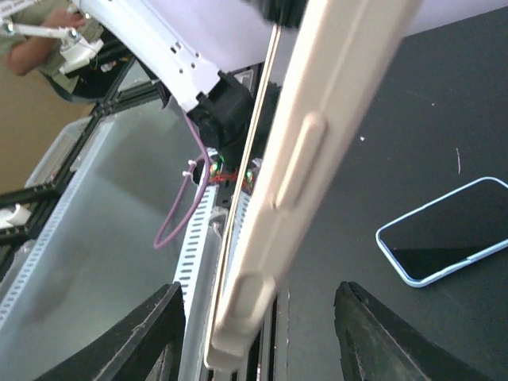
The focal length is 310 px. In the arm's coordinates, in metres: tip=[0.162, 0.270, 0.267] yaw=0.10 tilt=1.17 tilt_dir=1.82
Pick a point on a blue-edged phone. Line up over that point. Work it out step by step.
Blue-edged phone: at (459, 228)
Spot straight below the gripper: below the image
Gap right in the image ≈ 0.139 m
Gap up in the image ≈ 0.148 m
Image right, in the arm's axes = (cos(yaw), sin(yaw)) = (cos(0.10), sin(0.10)) = (0.995, 0.100)
Image up, in the arm's axes = (-sin(yaw), cos(yaw)) = (-0.100, 0.995)
Move = gap right · image right + gap up · image up = 0.139 · (0.995, 0.100) + 0.148 · (-0.100, 0.995) = (0.124, 0.161) m
Target = tip + move = (0.162, 0.270) + (0.124, 0.161) = (0.286, 0.431) m
Length of the move = √(0.124² + 0.161²) = 0.203 m
Already lined up (within 0.02 m)? 0.203 ≥ 0.02, so no
